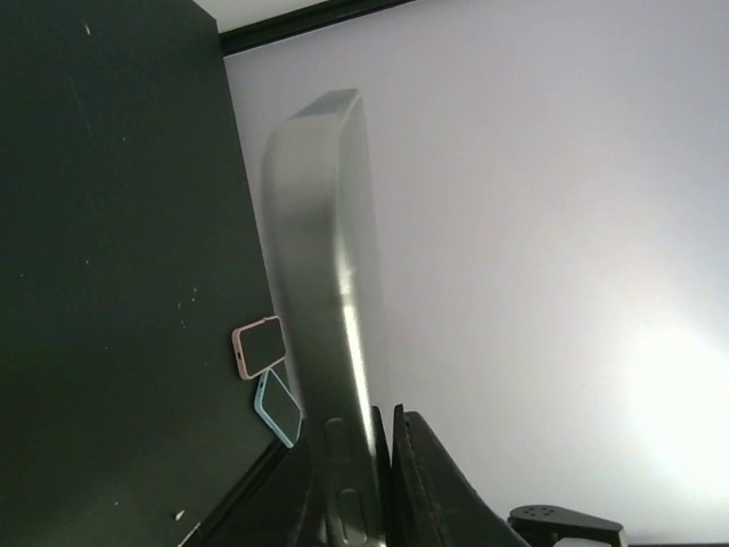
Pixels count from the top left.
point <621, 406> compared to point <115, 415>, nearer: Point <115, 415>.
point <351, 520> compared to point <541, 187>, nearer: Point <351, 520>.
point <656, 109> compared to point <443, 458>, nearer: Point <443, 458>.
